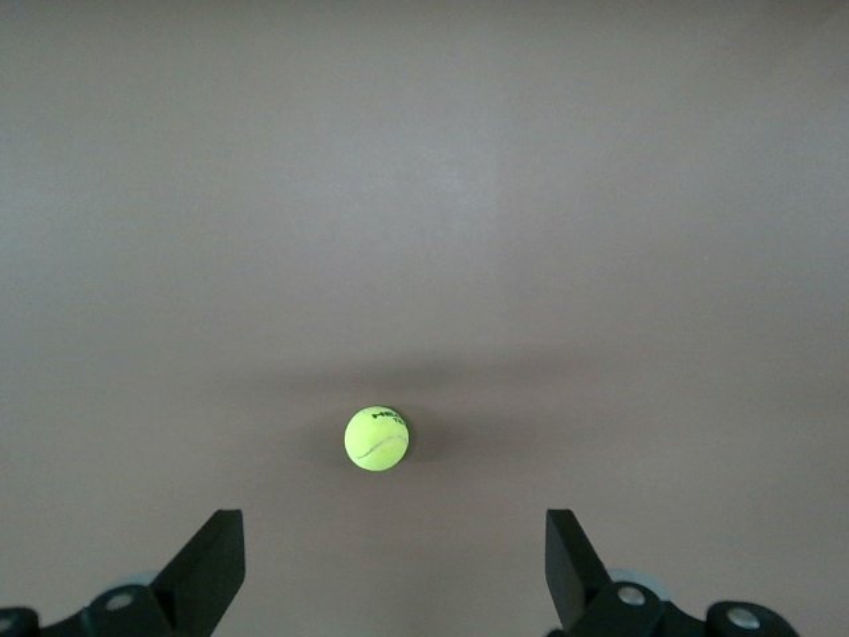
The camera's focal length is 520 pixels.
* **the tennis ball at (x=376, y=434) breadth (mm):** 66
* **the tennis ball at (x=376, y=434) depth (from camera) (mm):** 533
